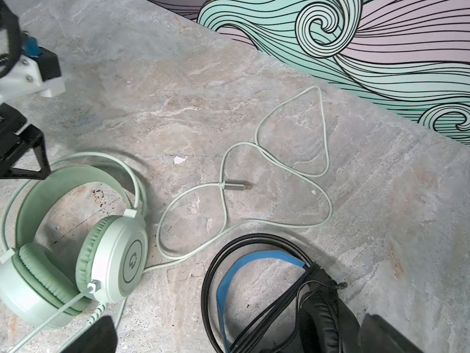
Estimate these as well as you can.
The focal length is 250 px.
> Which direction, left or right, do you sweep the ear cup near 84,261 to get it farther from the gripper, as the camera sees it?
Options: right | left
left
> If your eyes travel down the frame, which of the green headband near 67,177 or the ear cup near 84,261 is the final one they meet?
Options: the green headband | the ear cup
the ear cup
> Suppose you stand behind the camera facing the same way. Which shoulder, left or right, is the mint-green headphones near 35,287 closer to?
Options: left | right
left
